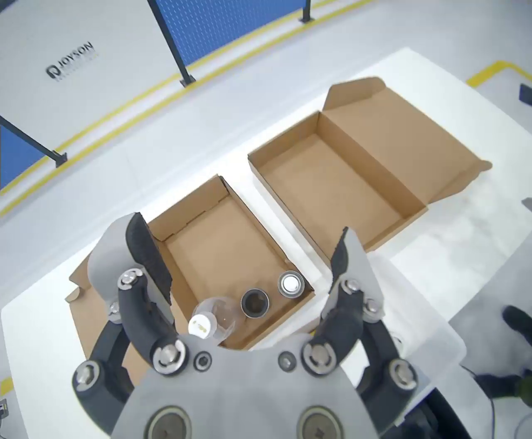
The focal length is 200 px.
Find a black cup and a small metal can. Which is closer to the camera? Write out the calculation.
Black cup: at (255, 302), depth ~ 36.1 cm
Small metal can: at (290, 284), depth ~ 31.9 cm
Compare the depths: 31.9 < 36.1
Answer: small metal can
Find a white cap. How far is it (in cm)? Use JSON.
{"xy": [202, 325], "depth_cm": 24.2}
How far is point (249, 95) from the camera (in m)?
1.776
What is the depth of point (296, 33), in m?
1.995
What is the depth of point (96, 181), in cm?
167.9
